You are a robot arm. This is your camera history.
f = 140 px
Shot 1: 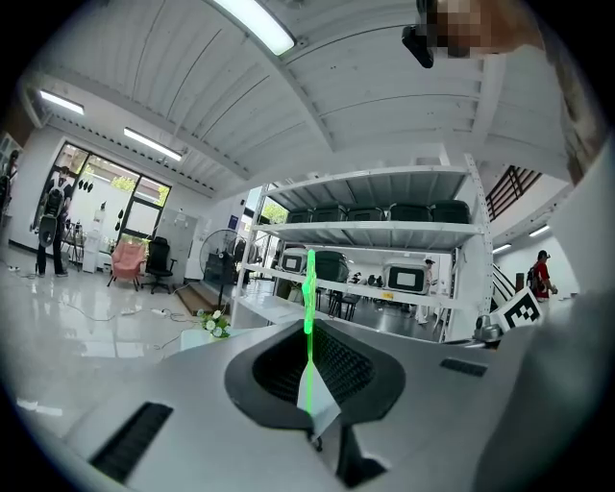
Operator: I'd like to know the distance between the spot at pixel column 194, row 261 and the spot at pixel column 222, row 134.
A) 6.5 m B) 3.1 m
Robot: B)
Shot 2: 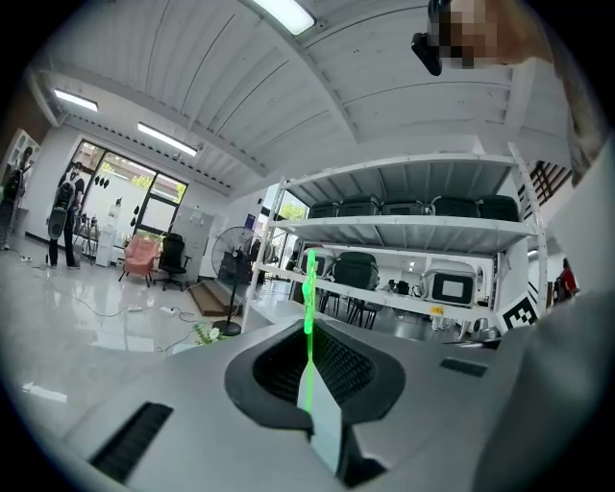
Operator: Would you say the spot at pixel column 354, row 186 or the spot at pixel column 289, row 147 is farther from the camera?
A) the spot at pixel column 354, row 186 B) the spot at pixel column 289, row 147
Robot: B)
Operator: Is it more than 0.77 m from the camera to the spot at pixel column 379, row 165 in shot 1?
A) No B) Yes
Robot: B)
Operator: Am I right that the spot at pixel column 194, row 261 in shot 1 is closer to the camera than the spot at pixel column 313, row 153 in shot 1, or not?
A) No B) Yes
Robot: A)
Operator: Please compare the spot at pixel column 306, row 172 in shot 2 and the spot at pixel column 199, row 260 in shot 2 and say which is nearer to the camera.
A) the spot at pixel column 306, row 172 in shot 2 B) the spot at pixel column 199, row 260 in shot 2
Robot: A)
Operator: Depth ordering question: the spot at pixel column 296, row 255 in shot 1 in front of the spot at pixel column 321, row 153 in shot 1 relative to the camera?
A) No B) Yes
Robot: B)
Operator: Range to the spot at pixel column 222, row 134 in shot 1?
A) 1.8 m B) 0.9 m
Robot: A)
